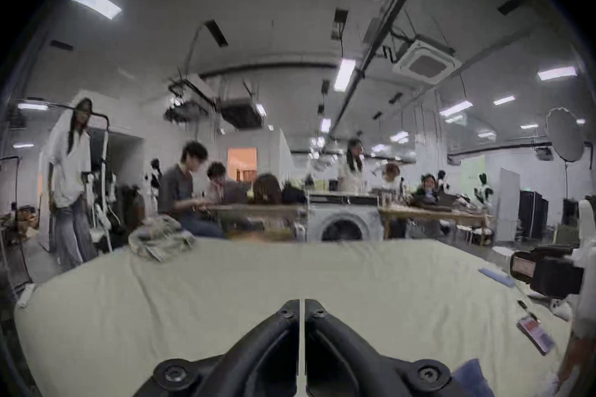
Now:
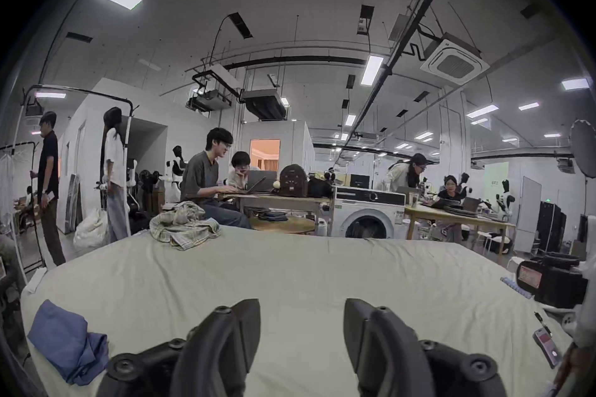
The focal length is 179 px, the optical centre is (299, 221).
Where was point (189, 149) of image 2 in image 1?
[167, 162]
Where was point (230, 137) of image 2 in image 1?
[204, 150]
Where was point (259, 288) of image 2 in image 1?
[232, 295]
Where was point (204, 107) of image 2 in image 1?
[181, 117]
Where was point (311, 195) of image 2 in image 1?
[286, 204]
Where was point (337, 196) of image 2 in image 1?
[310, 202]
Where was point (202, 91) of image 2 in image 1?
[178, 101]
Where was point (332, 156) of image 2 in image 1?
[310, 161]
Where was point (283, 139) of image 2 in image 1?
[259, 148]
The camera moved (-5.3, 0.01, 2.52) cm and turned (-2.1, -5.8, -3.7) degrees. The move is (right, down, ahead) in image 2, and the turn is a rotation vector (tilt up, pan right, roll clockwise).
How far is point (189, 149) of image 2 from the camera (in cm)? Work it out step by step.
Match in image 1: (167, 162)
Lens distortion: too large to triangulate
Estimated depth ≈ 440.1 cm
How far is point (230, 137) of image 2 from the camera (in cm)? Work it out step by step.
Match in image 1: (204, 150)
Lens distortion: too large to triangulate
Estimated depth ≈ 142.7 cm
